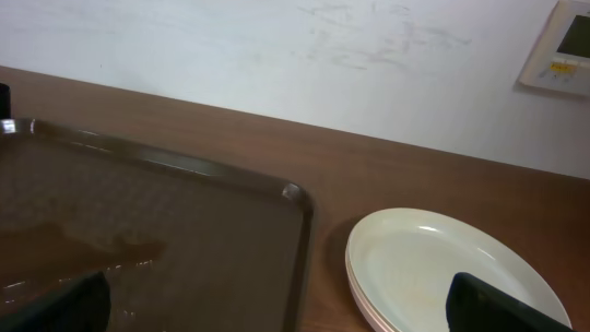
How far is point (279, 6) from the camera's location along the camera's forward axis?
0.536 m

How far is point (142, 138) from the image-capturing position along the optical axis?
478 mm

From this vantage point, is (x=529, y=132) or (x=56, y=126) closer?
(x=56, y=126)

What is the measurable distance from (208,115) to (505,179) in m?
0.495

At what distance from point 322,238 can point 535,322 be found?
0.310 metres

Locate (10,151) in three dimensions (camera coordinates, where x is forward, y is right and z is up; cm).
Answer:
(38.9, -32.9, 1.7)

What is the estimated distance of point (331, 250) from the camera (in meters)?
0.361

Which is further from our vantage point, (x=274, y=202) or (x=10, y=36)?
(x=10, y=36)

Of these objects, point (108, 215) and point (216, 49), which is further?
point (216, 49)

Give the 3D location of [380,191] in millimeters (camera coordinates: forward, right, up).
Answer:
(480, 113, -34)

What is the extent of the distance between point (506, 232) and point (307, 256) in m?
0.277

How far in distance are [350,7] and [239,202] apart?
34.4 cm

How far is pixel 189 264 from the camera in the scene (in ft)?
1.001

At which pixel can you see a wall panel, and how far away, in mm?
(577, 48), 542 mm

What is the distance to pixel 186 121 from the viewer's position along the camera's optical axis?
54.7cm

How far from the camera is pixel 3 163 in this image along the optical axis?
1.207 feet

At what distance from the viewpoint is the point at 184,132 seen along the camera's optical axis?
51.5cm

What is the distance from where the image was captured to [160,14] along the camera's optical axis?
55.0cm
